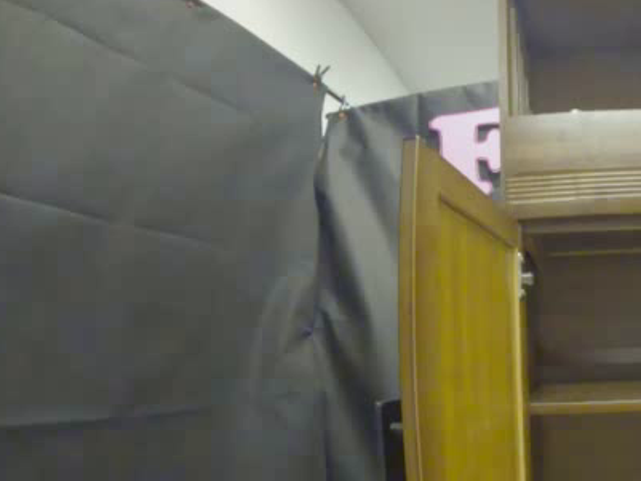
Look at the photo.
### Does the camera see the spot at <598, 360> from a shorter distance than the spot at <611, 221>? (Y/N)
N

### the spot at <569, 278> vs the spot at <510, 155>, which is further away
the spot at <569, 278>

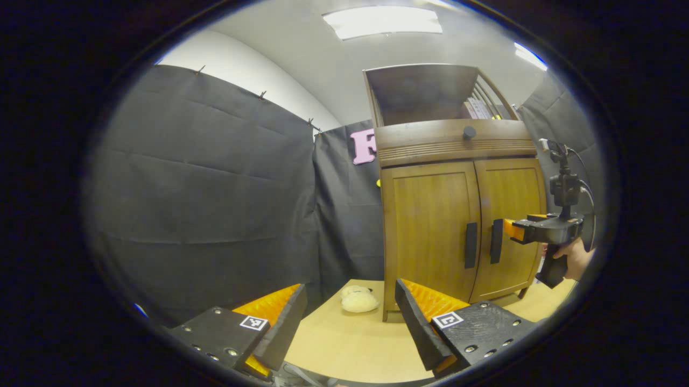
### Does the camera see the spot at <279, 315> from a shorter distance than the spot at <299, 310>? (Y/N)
Y

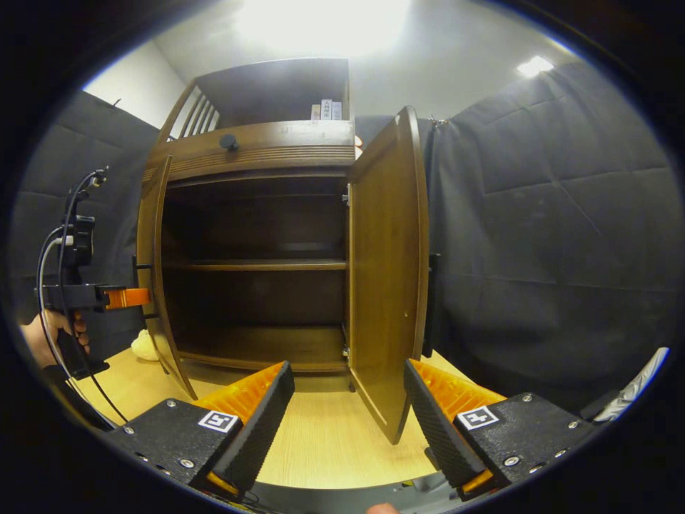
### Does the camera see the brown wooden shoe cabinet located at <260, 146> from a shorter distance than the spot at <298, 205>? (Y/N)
Y

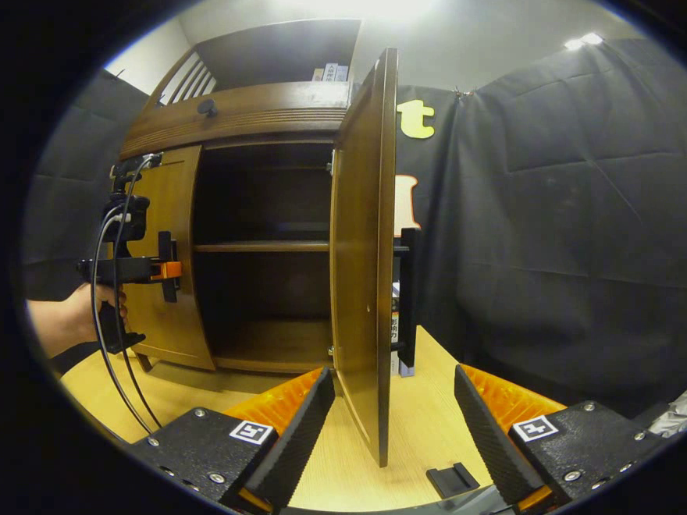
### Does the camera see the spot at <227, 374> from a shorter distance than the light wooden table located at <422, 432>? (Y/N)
N

